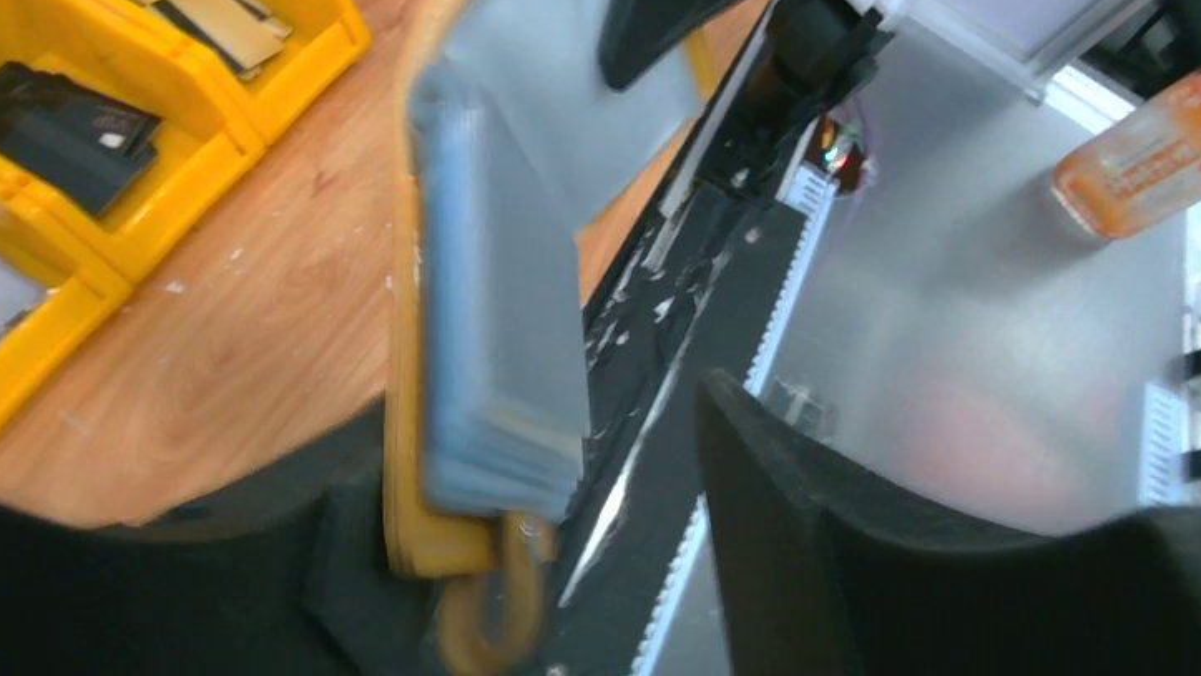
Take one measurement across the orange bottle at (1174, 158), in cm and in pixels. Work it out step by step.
Actual size: about 9.6 cm
Opposite edges: (1147, 104), (1196, 202)
Size in the image = sqrt((1196 - 1147)^2 + (202 - 104)^2) = 110 px
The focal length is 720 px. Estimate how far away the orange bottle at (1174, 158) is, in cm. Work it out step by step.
Depth = focal length * actual size / size in the image = 720 * 9.6 / 110 = 62.8 cm
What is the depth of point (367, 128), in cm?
52.8
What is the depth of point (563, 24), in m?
0.153
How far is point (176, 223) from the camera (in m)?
0.428
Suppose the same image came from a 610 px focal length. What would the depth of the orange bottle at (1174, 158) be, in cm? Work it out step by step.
Depth = focal length * actual size / size in the image = 610 * 9.6 / 110 = 53.2 cm
